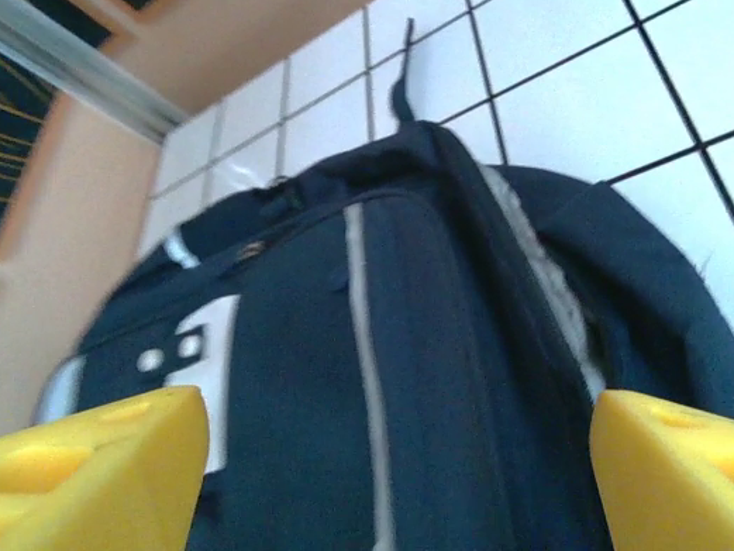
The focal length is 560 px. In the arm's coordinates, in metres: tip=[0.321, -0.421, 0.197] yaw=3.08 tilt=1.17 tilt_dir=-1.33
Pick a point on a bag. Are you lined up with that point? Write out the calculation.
Bag: pixel (400, 324)
Where the gripper would land if lowered vertically: (670, 525)
Error right in the picture ≈ -0.083 m
Error up in the picture ≈ 0.082 m
Picture right, in the arm's axes = (cos(yaw), sin(yaw)) = (cos(3.08), sin(3.08)) = (-0.998, 0.062)
Picture up, in the arm's axes = (-sin(yaw), cos(yaw)) = (-0.062, -0.998)
Move = error right × picture right + error up × picture up = -0.083 × (-0.998, 0.062) + 0.082 × (-0.062, -0.998) = (0.078, -0.087) m
Goal = tip + move = (0.321, -0.421) + (0.078, -0.087) = (0.399, -0.508) m
Length of the move = √(0.078² + (-0.087)²) = 0.117 m
Lined up (within 0.02 m)? 0.117 ≥ 0.02, so no
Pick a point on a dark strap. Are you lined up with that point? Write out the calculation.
Dark strap: pixel (400, 107)
Where the gripper would land if lowered vertically: (670, 525)
Error right in the picture ≈ -0.117 m
Error up in the picture ≈ 0.289 m
Picture right, in the arm's axes = (cos(yaw), sin(yaw)) = (cos(3.08), sin(3.08)) = (-0.998, 0.062)
Picture up, in the arm's axes = (-sin(yaw), cos(yaw)) = (-0.062, -0.998)
Move = error right × picture right + error up × picture up = -0.117 × (-0.998, 0.062) + 0.289 × (-0.062, -0.998) = (0.099, -0.296) m
Goal = tip + move = (0.321, -0.421) + (0.099, -0.296) = (0.420, -0.717) m
Length of the move = √(0.099² + (-0.296)²) = 0.312 m
Lined up (within 0.02 m)? 0.312 ≥ 0.02, so no
